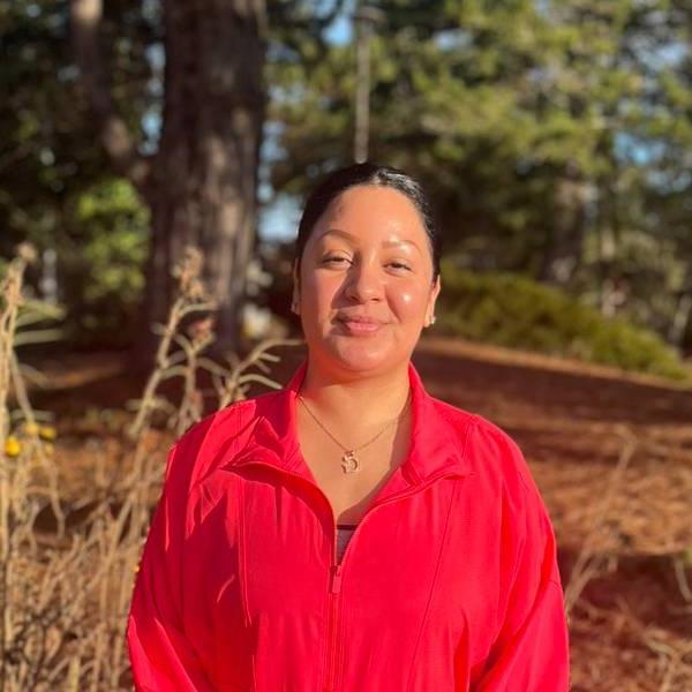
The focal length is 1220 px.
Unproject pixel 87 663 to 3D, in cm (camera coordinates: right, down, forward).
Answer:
(-68, 83, 321)

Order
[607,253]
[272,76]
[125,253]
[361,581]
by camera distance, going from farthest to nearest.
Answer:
[607,253] > [125,253] > [272,76] > [361,581]

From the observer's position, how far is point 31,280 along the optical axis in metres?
18.4

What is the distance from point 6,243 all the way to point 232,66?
6822mm

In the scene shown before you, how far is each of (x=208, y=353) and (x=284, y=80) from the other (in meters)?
7.03

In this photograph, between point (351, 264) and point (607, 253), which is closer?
point (351, 264)

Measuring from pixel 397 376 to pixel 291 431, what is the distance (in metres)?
0.19

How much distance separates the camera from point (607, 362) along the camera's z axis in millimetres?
13312

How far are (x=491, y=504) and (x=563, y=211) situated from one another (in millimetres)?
22630

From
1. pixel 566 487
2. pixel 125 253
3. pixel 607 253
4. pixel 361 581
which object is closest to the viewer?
pixel 361 581

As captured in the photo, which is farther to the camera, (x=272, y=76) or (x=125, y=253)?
(x=125, y=253)

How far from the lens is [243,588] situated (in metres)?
1.80

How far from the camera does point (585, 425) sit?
26.7 feet

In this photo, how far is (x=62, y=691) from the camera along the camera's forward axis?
3.19 m

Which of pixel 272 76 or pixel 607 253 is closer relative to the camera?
pixel 272 76

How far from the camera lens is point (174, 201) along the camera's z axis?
9047 millimetres

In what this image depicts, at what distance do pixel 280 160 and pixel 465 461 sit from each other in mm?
28863

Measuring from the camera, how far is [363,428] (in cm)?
188

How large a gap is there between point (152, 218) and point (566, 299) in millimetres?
7249

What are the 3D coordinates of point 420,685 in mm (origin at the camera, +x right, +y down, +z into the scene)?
(107, 490, 1766)

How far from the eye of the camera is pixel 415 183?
1.93 m

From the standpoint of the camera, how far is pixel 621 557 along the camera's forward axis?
514 cm

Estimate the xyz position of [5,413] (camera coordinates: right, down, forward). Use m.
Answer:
(-0.79, 0.16, 2.85)
